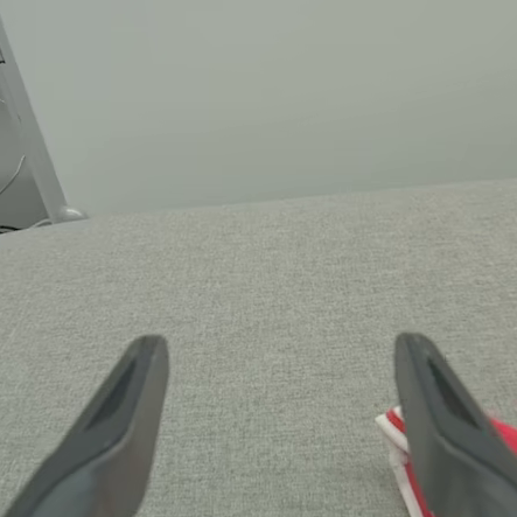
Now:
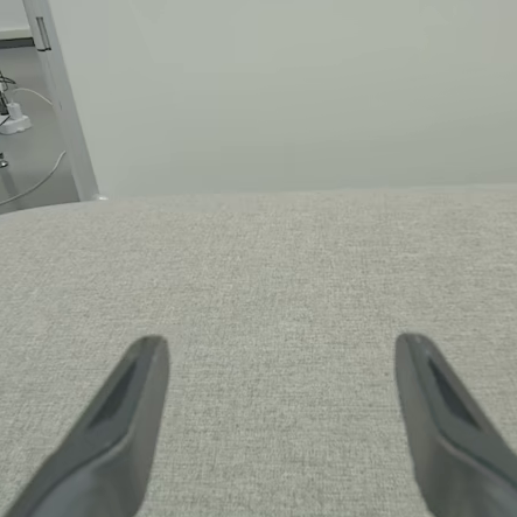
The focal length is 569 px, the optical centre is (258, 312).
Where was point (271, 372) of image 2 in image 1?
[261, 411]
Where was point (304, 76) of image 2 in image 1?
[267, 76]
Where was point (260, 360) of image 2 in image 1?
[249, 397]
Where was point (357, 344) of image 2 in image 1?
[345, 374]
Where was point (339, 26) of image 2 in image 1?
[299, 24]
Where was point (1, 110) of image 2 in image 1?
out of view
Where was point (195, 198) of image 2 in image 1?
[167, 217]
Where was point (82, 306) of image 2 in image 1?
[62, 347]
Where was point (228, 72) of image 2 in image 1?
[189, 76]
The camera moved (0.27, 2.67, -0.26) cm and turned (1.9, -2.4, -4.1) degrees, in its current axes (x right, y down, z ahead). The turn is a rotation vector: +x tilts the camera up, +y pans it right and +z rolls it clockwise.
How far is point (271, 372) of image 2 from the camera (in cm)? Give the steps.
Match in image 1: (261, 411)
Lens distortion: small
Without the rotation = (261, 411) rotated by (-1.9, 2.4, 4.1) degrees = (277, 431)
Disparity in y = 431 − 372 = 59 px
Pixels from centre = 431 − 312 = 119 px
Depth = (focal length × move down − pixels from centre × move ahead) ÷ disparity = (569 × 2.67 − 119 × (-0.26)) ÷ 59 = (1519.23 − (-30.94)) ÷ 59 = 1550.17 ÷ 59 = 26.3 cm
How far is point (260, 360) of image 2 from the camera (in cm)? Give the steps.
Match in image 1: (249, 397)
Lens distortion: small
Without the rotation = (249, 397) rotated by (-1.9, 2.4, 4.1) degrees = (266, 416)
Disparity in y = 416 − 360 = 56 px
Pixels from centre = 416 − 312 = 104 px
Depth = (focal length × move down − pixels from centre × move ahead) ÷ disparity = (569 × 2.67 − 104 × (-0.26)) ÷ 56 = (1519.23 − (-27.04)) ÷ 56 = 1546.27 ÷ 56 = 27.6 cm
